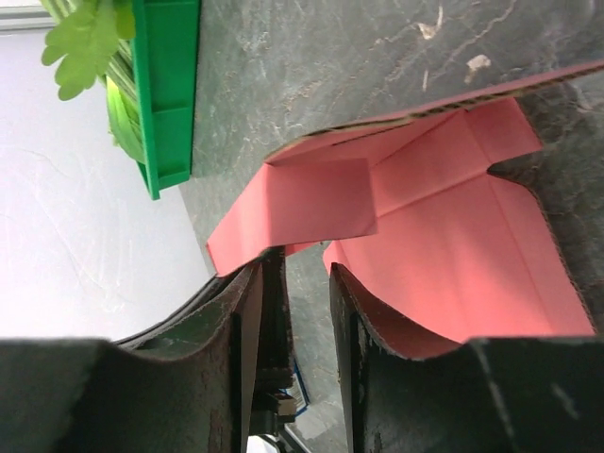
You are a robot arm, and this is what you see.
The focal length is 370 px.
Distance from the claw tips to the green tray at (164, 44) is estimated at 27 cm.
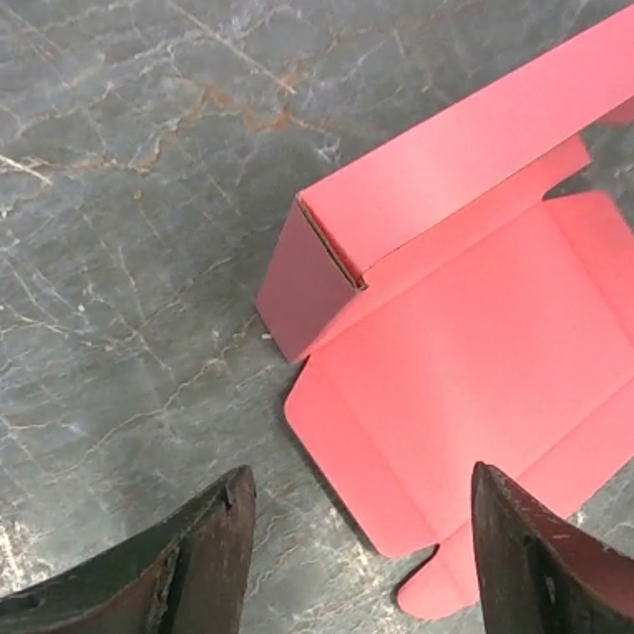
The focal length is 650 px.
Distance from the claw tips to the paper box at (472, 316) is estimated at 11 cm.
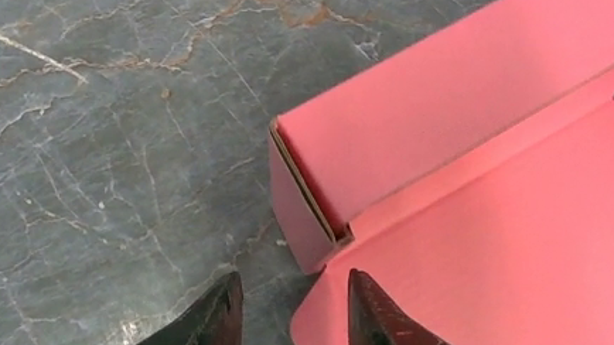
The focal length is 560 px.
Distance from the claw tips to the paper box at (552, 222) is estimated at 9 cm.
